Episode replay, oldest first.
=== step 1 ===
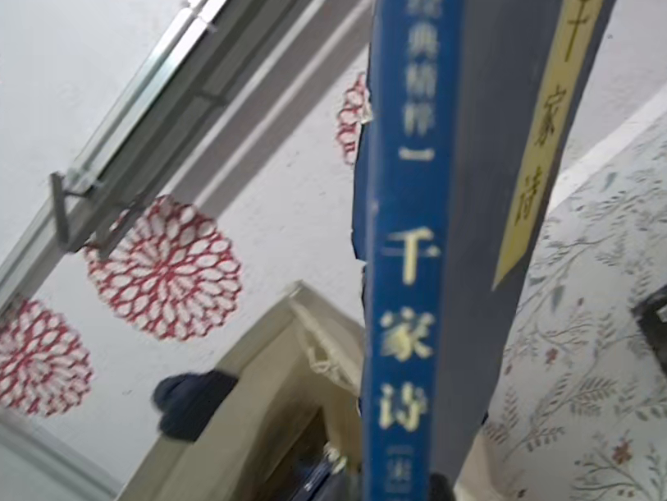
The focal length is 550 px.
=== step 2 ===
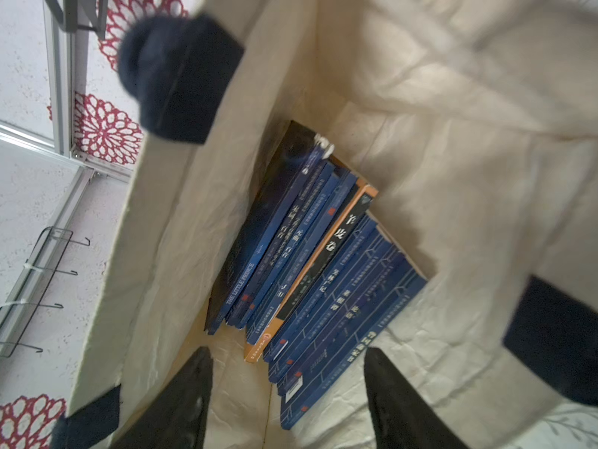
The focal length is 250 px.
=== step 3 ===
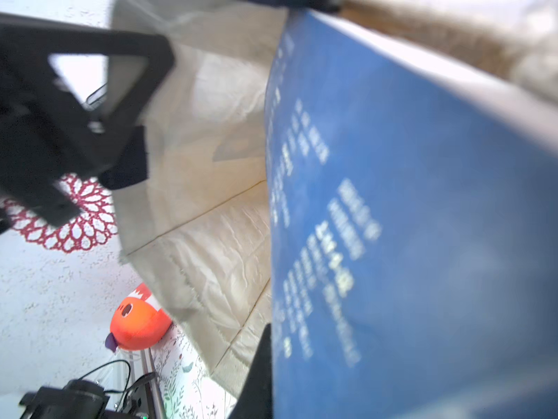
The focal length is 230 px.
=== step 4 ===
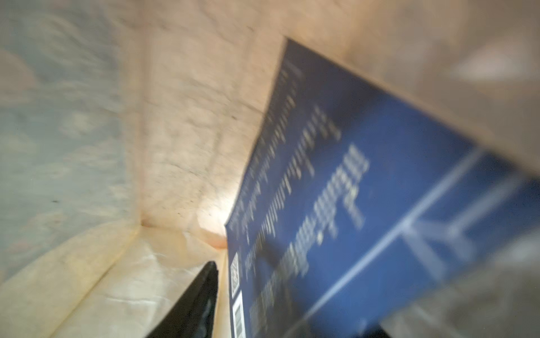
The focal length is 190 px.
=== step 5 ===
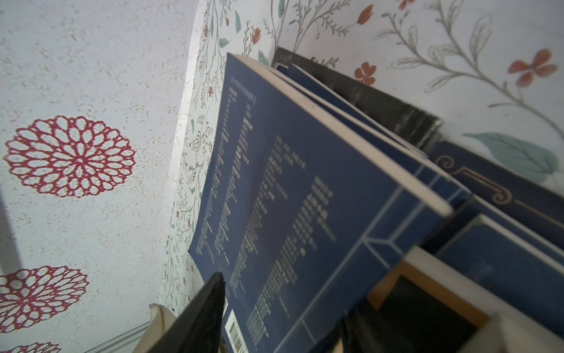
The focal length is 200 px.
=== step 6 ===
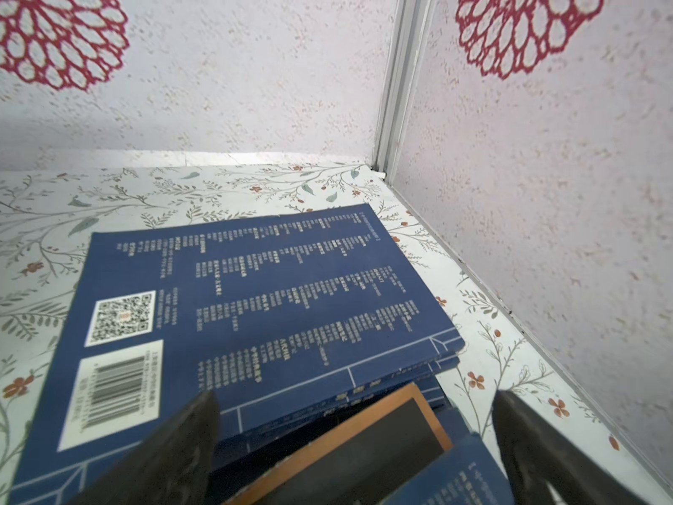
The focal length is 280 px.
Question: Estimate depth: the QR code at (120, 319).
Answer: 15.7cm

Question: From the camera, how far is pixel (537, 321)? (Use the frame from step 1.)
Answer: 49.3cm

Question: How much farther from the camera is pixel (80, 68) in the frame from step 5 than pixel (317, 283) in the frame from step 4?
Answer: 24.1cm

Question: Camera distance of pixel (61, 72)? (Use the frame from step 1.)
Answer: 65.2cm

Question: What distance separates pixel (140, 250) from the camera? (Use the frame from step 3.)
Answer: 19.3cm

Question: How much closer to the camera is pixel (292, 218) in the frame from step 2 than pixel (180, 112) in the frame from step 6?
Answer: 20.6cm

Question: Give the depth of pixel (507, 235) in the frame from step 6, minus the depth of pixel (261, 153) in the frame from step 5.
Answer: 22.7cm

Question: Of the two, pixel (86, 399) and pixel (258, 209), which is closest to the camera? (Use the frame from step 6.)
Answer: pixel (86, 399)

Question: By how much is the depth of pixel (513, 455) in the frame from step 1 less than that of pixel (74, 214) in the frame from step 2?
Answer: 17.3cm

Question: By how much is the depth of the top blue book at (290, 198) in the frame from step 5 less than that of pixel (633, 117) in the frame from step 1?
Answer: 47.3cm

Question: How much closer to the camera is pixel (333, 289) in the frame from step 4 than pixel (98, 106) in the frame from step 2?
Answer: 47.3cm

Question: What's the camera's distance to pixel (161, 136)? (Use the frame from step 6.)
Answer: 44.3cm

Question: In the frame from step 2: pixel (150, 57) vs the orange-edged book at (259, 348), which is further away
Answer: the orange-edged book at (259, 348)

